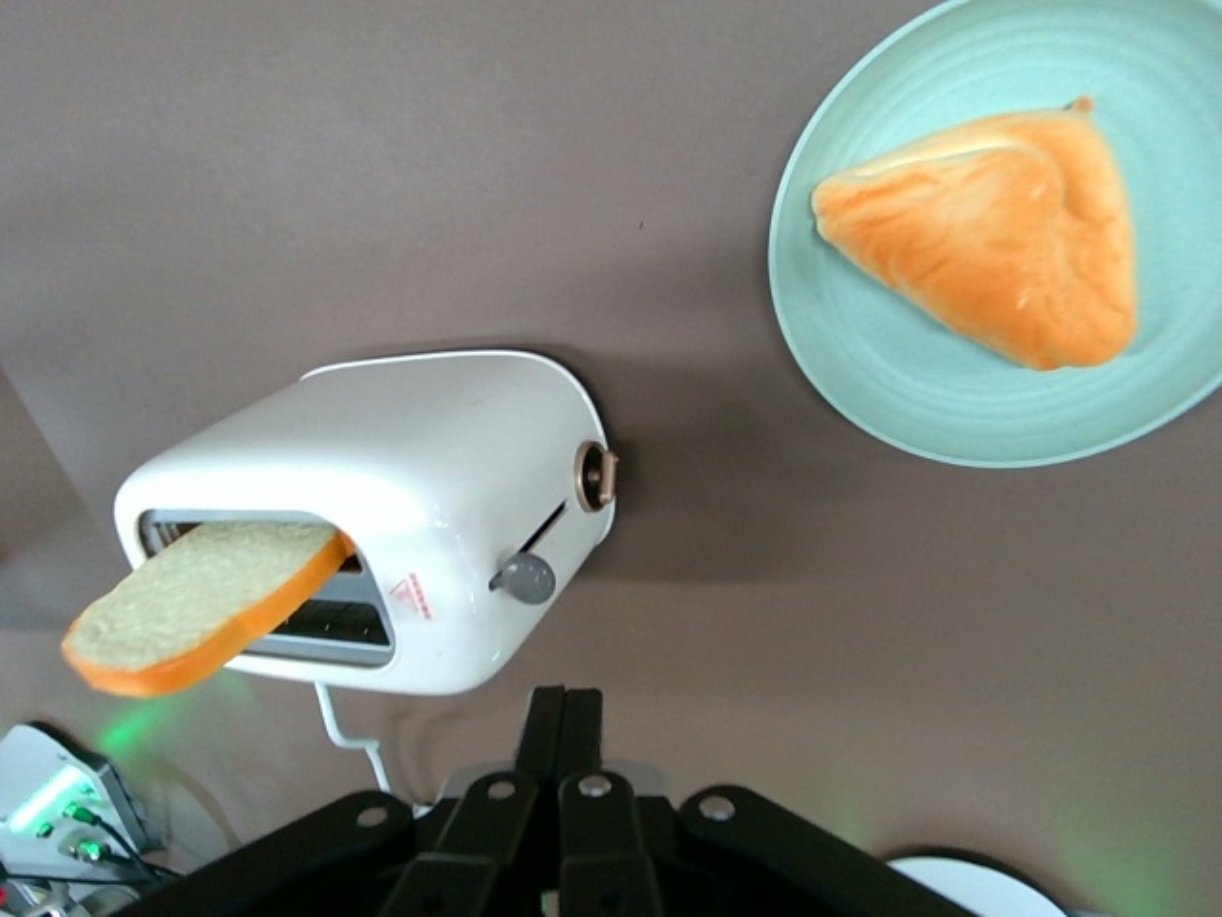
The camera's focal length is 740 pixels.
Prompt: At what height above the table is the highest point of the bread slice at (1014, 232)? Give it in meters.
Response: about 0.043 m

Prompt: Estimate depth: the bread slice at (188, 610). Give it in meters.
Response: about 0.312 m

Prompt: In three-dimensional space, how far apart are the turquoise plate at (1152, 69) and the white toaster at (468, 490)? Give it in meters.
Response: about 0.315 m

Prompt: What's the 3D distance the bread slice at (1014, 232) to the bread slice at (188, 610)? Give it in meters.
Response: about 0.373 m

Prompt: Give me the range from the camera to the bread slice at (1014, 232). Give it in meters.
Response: about 0.285 m

